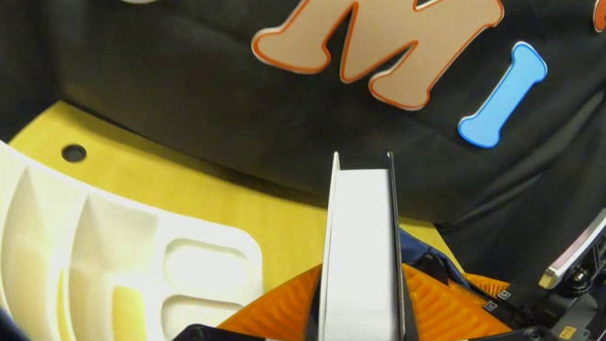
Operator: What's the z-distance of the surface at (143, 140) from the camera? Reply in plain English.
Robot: The surface at (143, 140) appears at a camera distance of 22.3 in.
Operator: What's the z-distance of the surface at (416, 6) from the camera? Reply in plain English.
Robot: The surface at (416, 6) appears at a camera distance of 13.2 in.
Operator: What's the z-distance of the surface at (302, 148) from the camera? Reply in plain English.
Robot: The surface at (302, 148) appears at a camera distance of 21.2 in.
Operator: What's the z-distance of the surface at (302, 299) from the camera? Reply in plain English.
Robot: The surface at (302, 299) appears at a camera distance of 4.6 in.
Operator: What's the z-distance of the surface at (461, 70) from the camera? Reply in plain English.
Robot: The surface at (461, 70) appears at a camera distance of 17.8 in.
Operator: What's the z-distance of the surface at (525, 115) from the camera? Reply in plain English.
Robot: The surface at (525, 115) appears at a camera distance of 22.6 in.
